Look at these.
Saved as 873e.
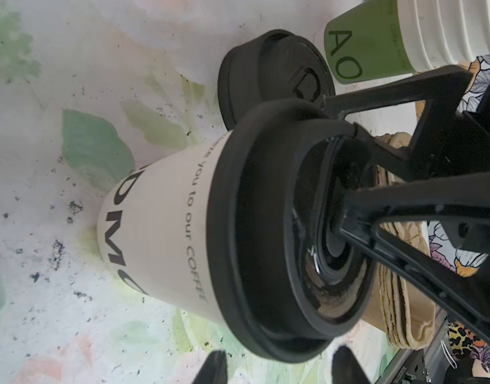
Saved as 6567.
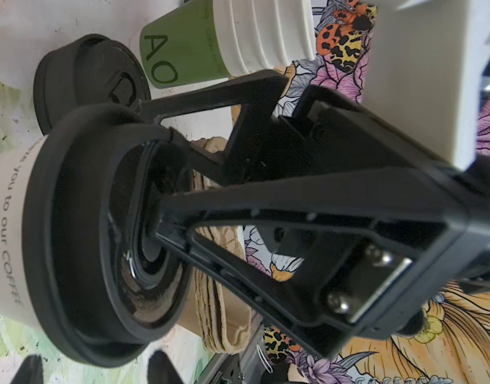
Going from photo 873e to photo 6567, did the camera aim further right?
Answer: yes
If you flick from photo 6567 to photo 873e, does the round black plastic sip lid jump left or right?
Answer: right
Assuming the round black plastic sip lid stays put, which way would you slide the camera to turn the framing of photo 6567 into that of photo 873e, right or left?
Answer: left
